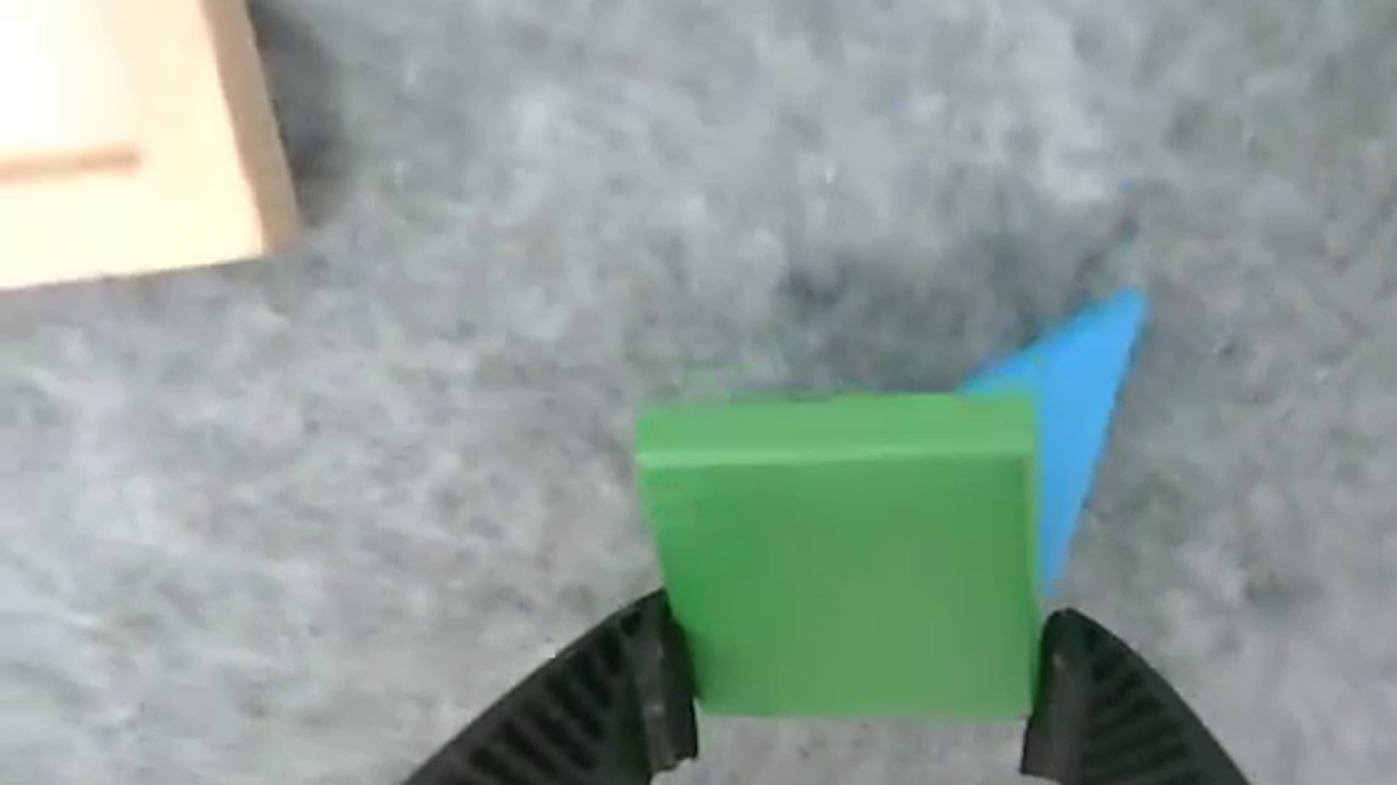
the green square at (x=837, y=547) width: 3.6 cm
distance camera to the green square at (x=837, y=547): 10.9 cm
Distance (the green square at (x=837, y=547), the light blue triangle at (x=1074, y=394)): 3.2 cm
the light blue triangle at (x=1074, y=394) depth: 12.1 cm
